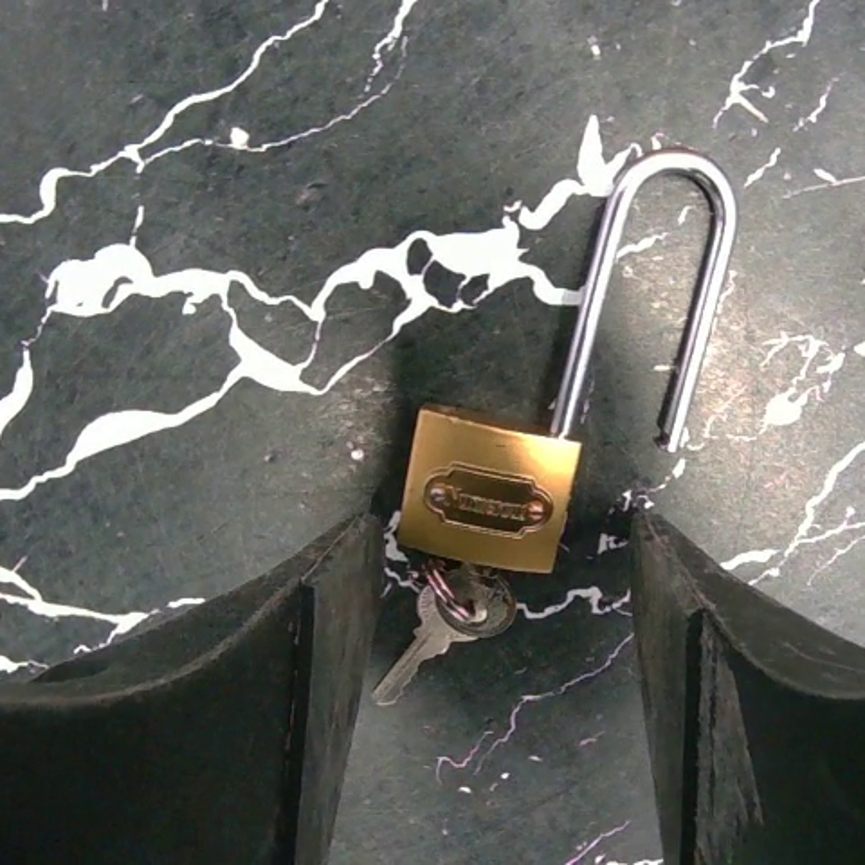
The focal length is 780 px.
Prompt: Suppose the shackle at (685, 163) gets towed away from the brass padlock at (491, 469). Which side of the shackle at (685, 163) is at the back, right or left?
A) right B) left
Response: B

Prompt: After rotating the image a quarter turn to the left, would the silver key at (437, 635) sit above or below the shackle at (685, 163)?
A) below B) above
Response: A

